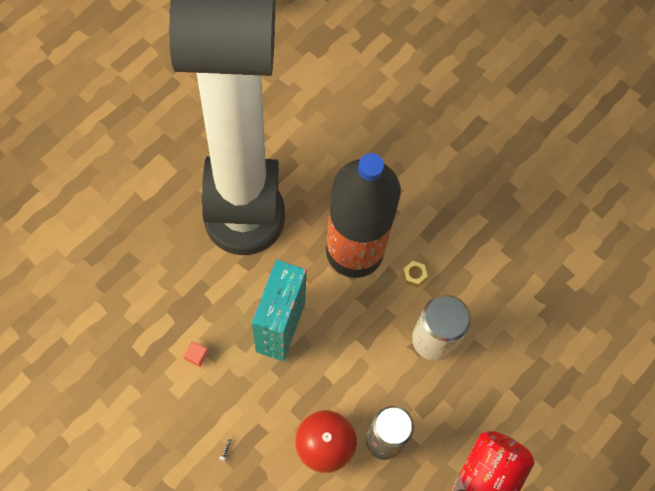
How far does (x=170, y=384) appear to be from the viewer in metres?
1.384

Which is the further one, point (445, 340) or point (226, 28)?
point (445, 340)

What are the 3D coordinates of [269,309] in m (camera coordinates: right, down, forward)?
(-0.075, 0.083, 1.257)

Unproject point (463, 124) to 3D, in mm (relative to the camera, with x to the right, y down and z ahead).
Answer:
(216, -192, 1541)

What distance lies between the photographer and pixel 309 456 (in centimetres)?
129.4

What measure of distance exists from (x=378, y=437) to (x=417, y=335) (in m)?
0.183

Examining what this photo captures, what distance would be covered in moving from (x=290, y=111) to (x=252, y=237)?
0.769 ft

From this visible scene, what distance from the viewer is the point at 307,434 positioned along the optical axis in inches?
51.05

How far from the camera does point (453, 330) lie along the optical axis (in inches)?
51.17

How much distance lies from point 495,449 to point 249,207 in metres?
0.471

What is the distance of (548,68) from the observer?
1.581 m

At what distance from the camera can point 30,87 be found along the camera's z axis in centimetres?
153.5

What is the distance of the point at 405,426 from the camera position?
4.076ft

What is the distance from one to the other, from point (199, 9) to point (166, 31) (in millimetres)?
642

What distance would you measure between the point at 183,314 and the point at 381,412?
0.348 metres

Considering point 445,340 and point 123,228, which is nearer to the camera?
point 445,340

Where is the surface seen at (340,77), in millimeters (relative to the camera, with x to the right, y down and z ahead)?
(21, -270, 1561)

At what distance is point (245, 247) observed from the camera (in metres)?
1.423

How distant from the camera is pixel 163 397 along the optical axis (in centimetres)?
137.7

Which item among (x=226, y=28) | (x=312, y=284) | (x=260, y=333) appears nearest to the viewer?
(x=226, y=28)

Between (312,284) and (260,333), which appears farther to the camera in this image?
(312,284)

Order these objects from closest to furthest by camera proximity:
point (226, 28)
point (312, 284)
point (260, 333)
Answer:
1. point (226, 28)
2. point (260, 333)
3. point (312, 284)

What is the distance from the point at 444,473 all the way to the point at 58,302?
608 millimetres
